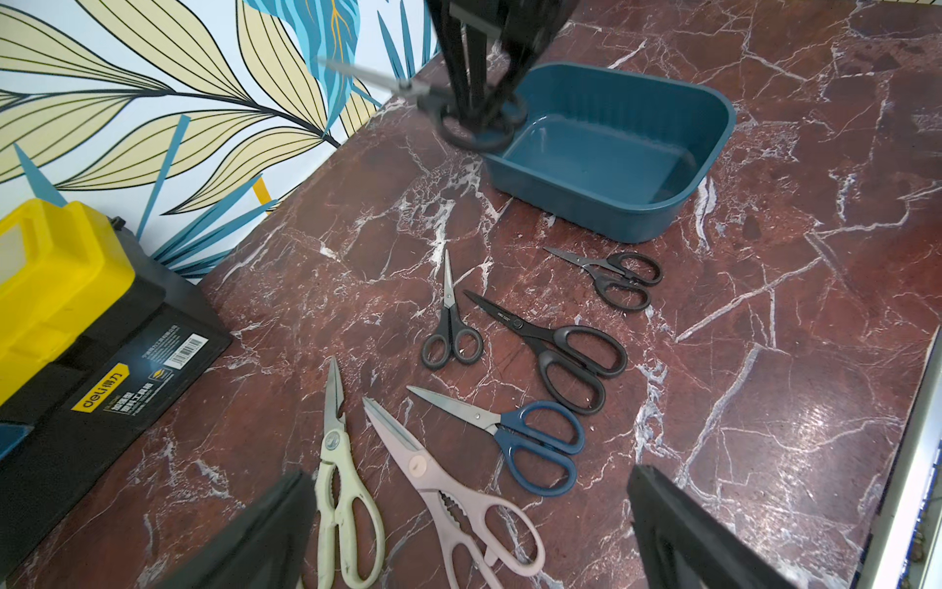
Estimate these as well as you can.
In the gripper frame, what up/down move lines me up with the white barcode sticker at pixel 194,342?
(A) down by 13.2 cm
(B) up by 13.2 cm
A
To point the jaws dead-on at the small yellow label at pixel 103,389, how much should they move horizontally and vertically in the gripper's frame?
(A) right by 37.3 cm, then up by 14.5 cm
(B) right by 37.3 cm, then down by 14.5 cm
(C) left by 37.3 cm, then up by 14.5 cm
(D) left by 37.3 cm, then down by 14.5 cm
D
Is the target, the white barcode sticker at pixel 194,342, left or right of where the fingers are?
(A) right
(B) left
B
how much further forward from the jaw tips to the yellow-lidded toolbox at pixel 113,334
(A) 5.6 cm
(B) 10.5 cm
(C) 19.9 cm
C
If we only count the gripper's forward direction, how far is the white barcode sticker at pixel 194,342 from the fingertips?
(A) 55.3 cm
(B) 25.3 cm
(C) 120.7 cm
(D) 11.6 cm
B
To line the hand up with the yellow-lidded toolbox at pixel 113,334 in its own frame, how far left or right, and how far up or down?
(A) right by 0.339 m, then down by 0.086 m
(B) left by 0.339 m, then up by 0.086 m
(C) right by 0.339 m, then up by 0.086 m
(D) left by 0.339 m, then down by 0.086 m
D
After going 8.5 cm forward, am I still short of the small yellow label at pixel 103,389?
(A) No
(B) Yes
B
